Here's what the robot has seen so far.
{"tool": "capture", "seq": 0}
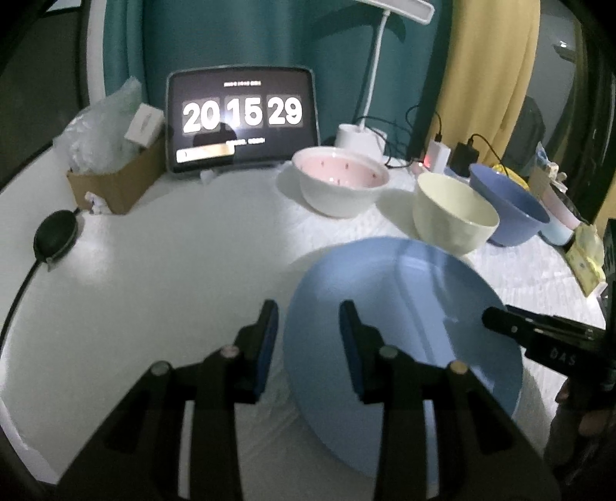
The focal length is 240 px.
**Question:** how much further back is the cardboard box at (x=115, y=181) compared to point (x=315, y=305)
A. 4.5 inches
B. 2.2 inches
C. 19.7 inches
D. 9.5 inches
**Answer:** B

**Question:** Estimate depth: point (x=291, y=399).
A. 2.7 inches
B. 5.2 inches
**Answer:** B

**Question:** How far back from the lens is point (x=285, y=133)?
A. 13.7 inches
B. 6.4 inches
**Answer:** A

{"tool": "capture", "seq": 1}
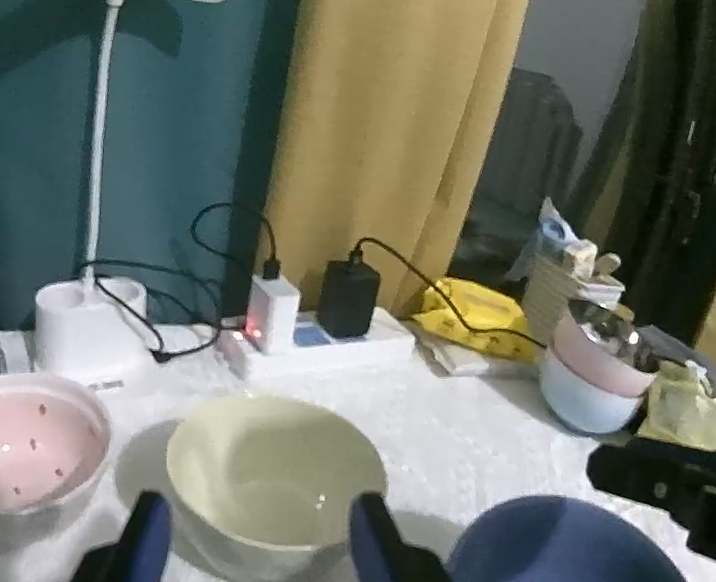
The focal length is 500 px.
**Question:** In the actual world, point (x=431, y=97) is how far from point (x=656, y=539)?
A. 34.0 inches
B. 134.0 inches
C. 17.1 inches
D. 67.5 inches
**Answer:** C

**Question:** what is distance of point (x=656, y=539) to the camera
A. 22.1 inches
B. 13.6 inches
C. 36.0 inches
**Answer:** B

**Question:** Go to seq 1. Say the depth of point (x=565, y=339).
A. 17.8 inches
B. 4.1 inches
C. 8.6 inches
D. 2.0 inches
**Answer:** A

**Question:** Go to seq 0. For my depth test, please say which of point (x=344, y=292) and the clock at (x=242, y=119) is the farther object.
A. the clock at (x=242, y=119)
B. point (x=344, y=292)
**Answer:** A

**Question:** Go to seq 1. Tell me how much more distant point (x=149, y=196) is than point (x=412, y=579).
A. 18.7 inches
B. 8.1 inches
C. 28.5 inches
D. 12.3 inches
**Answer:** D

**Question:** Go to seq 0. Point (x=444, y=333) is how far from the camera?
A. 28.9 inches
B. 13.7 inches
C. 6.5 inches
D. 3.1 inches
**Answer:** C

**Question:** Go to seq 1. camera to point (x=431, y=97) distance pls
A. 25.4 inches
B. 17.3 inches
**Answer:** B

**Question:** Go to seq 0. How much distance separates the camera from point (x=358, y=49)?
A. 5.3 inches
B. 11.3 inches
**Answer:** B

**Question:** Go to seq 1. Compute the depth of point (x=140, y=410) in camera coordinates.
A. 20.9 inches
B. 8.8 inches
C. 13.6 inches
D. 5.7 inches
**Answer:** C

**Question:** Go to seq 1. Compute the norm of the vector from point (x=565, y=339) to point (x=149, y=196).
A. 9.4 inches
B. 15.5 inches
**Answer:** B

